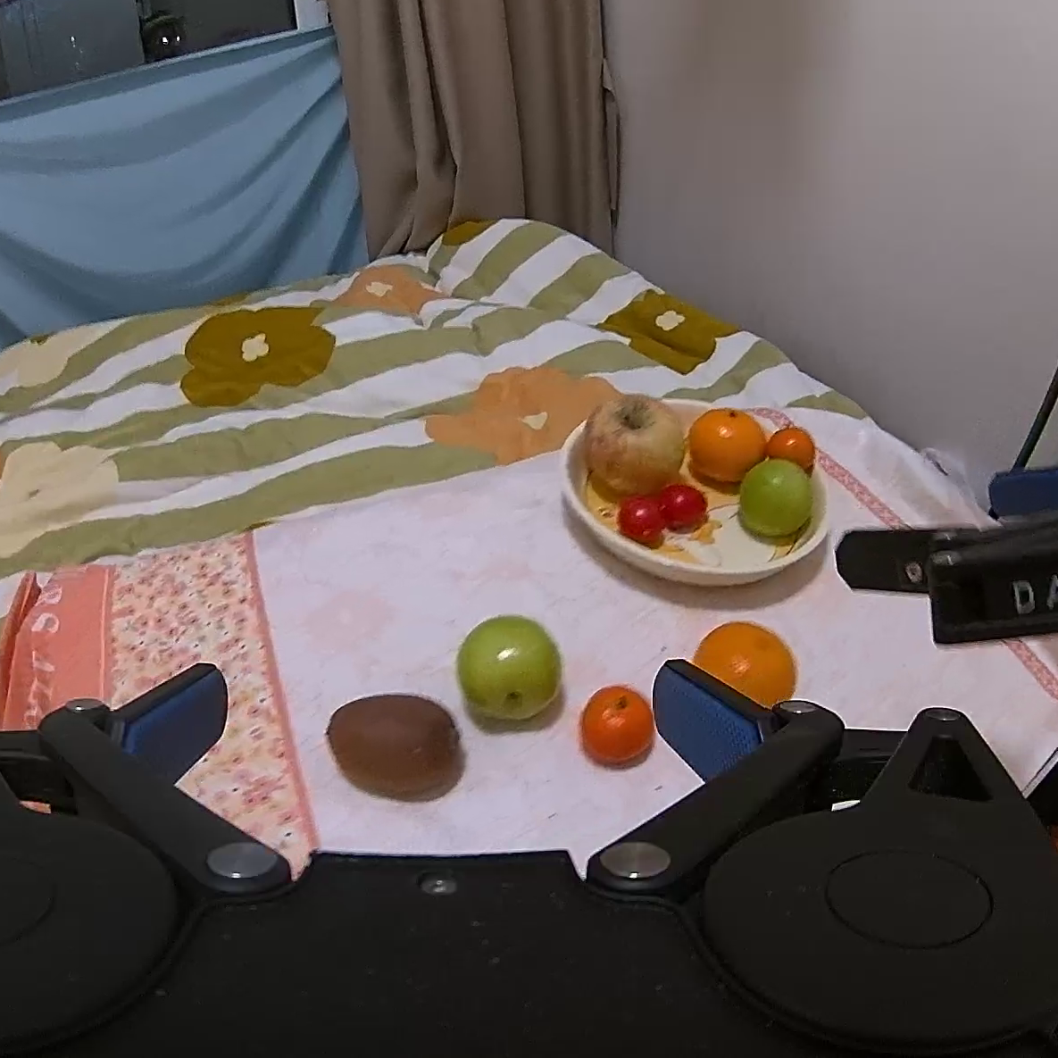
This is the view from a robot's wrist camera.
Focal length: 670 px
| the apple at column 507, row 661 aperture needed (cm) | 5.1 |
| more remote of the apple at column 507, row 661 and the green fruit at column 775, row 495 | green fruit |
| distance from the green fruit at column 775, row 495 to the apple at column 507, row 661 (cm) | 22.3 |
